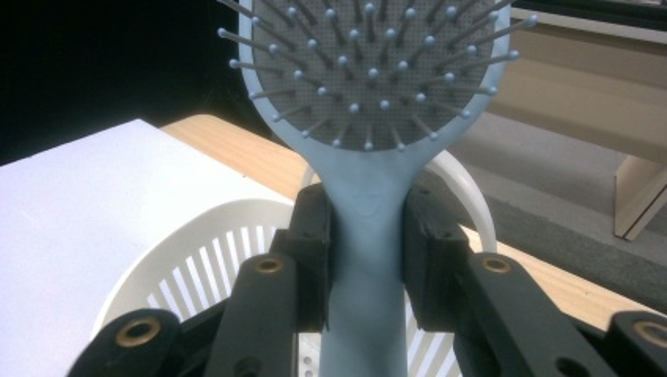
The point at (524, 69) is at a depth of 129.9 cm.
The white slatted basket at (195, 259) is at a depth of 17.3 cm.
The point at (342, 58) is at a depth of 7.9 cm.
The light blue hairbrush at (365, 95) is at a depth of 8.3 cm.
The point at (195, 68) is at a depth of 118.0 cm.
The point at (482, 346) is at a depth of 6.7 cm.
